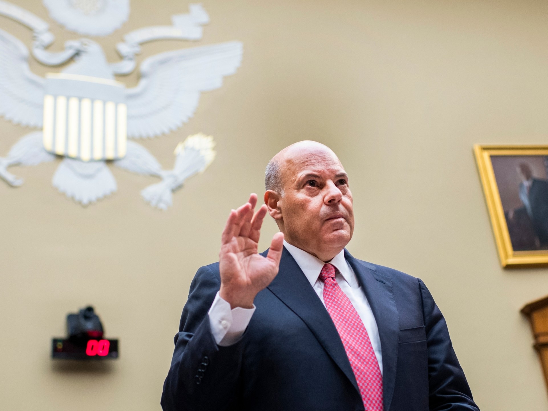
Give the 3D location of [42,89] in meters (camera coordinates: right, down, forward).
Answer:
(-2.37, -1.19, 6.15)

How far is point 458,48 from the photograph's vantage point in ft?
24.6

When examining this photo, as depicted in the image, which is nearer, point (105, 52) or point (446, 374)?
point (446, 374)

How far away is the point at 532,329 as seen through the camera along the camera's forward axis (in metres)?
6.24

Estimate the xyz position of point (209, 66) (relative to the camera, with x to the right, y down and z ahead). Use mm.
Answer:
(-728, -1589, 6752)

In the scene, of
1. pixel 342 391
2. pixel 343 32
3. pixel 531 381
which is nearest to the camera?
pixel 342 391

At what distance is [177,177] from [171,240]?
0.67 m

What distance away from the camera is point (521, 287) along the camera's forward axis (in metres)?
6.41

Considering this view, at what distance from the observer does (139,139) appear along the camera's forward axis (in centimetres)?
629

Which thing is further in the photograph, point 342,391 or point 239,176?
point 239,176

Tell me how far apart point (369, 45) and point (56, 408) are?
5.32 m

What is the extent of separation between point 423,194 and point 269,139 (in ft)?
6.07

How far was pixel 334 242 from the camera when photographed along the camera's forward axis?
220 centimetres

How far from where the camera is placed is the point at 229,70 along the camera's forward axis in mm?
6790

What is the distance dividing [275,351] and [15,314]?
4.29 metres

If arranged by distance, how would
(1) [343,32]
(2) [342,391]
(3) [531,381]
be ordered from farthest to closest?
(1) [343,32]
(3) [531,381]
(2) [342,391]

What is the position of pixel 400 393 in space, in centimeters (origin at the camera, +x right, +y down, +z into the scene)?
(41, 61, 188)

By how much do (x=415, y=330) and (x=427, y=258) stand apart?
4.43m

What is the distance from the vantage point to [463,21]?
7687 millimetres

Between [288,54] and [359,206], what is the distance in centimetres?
207

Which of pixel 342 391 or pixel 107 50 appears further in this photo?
pixel 107 50

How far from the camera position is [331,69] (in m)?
7.12

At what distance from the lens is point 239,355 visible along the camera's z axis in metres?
1.70
